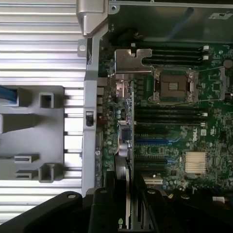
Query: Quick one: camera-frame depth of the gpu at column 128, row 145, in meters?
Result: 0.15 m.
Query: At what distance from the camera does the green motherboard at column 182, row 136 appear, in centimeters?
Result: About 40 cm.
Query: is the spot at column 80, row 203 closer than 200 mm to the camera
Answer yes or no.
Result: Yes
